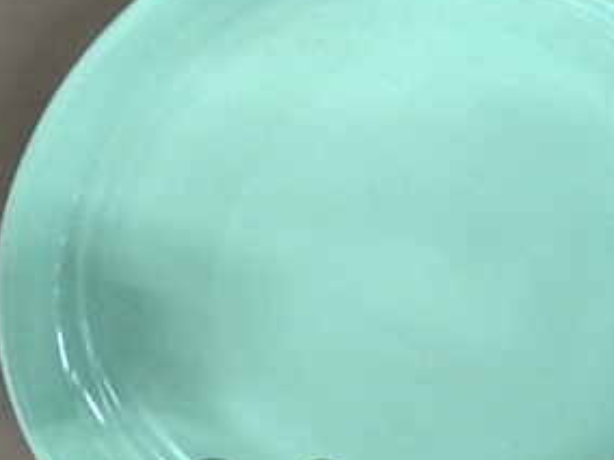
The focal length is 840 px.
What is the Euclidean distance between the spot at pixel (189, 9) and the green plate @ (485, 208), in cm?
8.6 cm

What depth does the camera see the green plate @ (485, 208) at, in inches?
8.1 in

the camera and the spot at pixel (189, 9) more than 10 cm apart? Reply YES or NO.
YES

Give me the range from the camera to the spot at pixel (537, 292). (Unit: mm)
214 mm

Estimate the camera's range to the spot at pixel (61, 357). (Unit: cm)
20.1 cm

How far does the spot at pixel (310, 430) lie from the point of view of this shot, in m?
0.228 m

